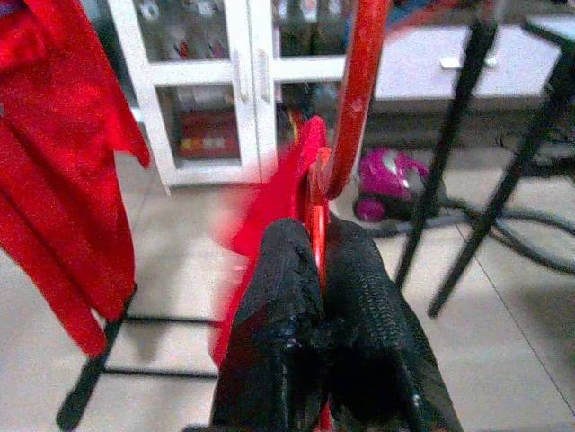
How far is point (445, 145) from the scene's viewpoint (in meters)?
0.490

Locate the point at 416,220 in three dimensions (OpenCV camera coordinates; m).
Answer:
(0.202, 0.019, 0.574)

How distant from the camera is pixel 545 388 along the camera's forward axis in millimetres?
787

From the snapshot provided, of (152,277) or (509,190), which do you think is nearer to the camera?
(509,190)

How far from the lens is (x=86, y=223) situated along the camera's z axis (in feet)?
1.916

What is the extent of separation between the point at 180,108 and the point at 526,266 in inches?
43.21

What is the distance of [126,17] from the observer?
0.891m

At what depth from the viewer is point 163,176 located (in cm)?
117.4

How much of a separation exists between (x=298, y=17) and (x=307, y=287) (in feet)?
3.346

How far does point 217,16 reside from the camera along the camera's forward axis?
3.136 ft

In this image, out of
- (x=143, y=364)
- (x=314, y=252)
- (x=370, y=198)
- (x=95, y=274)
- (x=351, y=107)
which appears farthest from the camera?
(x=370, y=198)

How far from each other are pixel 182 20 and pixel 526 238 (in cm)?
116.7

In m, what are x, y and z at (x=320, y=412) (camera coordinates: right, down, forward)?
(0.005, 0.035, 0.061)

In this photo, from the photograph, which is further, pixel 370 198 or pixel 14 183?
pixel 370 198

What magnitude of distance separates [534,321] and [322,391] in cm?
105.2

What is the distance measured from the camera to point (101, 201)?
1.925ft

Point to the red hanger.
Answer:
[355, 99]

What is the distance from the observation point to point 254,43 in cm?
94.2
